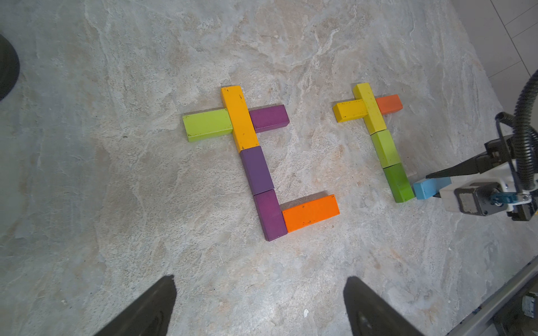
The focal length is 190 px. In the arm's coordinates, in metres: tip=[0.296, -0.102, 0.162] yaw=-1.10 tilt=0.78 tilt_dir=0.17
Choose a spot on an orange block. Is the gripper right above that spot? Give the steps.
Orange block: at (314, 211)
Spot straight below the gripper: (228, 253)
Offset right in the image ~ 0.114 m
Offset up in the image ~ 0.048 m
Image right, in the arm's axes = (cos(yaw), sin(yaw)) = (cos(-1.10), sin(-1.10)) = (0.454, -0.891)
Image up, in the arm's axes = (-sin(yaw), cos(yaw)) = (0.891, 0.454)
Move = offset right * image right + offset up * image up = 0.114 * (0.454, -0.891) + 0.048 * (0.891, 0.454) = (0.095, -0.080) m
New position = tip + move = (0.296, -0.102) + (0.095, -0.080) = (0.391, -0.182) m
Length of the move = sqrt(0.095**2 + (-0.080)**2) = 0.124 m
Lined up (within 0.02 m)? 0.124 >= 0.02, so no
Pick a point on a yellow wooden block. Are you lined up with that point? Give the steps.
Yellow wooden block: at (348, 110)
Spot straight below the gripper: (228, 253)
Offset right in the image ~ 0.190 m
Offset up in the image ~ 0.210 m
Image right, in the arm's axes = (cos(yaw), sin(yaw)) = (cos(-1.10), sin(-1.10)) = (0.454, -0.891)
Image up, in the arm's axes = (-sin(yaw), cos(yaw)) = (0.891, 0.454)
Move = offset right * image right + offset up * image up = 0.190 * (0.454, -0.891) + 0.210 * (0.891, 0.454) = (0.273, -0.074) m
New position = tip + move = (0.296, -0.102) + (0.273, -0.074) = (0.569, -0.176) m
Length of the move = sqrt(0.273**2 + (-0.074)**2) = 0.283 m
Lined up (within 0.02 m)? 0.283 >= 0.02, so no
